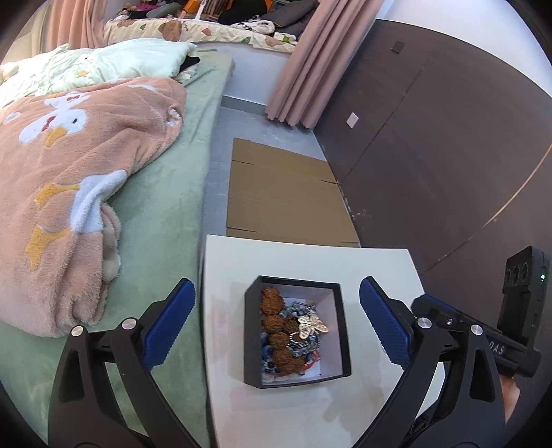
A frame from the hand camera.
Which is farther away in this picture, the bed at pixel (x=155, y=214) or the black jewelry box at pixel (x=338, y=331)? bed
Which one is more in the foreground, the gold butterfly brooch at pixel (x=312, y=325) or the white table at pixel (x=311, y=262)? gold butterfly brooch
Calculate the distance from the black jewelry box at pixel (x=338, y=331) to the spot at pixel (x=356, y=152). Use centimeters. 117.0
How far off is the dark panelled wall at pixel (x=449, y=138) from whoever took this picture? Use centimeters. 59.5
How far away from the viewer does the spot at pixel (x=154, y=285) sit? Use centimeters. 21.3
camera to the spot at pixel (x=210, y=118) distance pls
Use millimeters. 493
